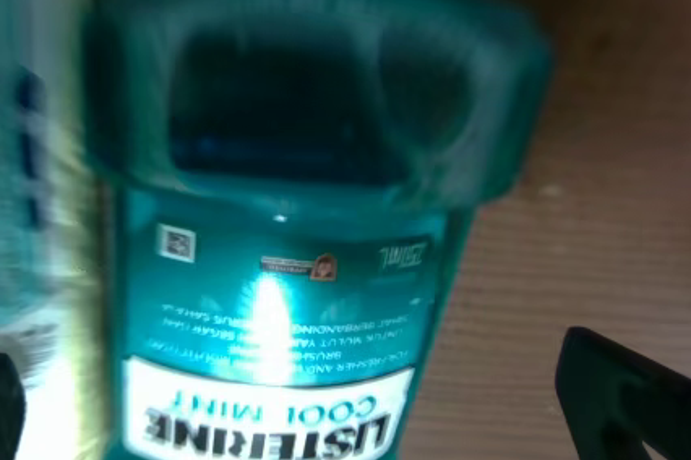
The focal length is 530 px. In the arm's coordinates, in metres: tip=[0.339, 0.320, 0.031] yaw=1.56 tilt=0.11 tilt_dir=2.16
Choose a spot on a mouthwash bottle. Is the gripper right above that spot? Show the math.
Mouthwash bottle: at (279, 282)
Spot straight below the gripper: (271, 381)
Gap right in the image ~ 0.001 m
Gap up in the image ~ 0.021 m
Image right, in the arm's axes = (cos(yaw), sin(yaw)) = (cos(1.56), sin(1.56)) = (0.011, 1.000)
Image up, in the arm's axes = (-sin(yaw), cos(yaw)) = (-1.000, 0.011)
Move = gap right * image right + gap up * image up = 0.001 * (0.011, 1.000) + 0.021 * (-1.000, 0.011) = (-0.021, 0.001) m
New position = tip + move = (0.339, 0.320) + (-0.021, 0.001) = (0.318, 0.321) m
Length of the move = sqrt((-0.021)**2 + 0.001**2) = 0.021 m
Lined up (within 0.02 m)? 0.021 >= 0.02, so no
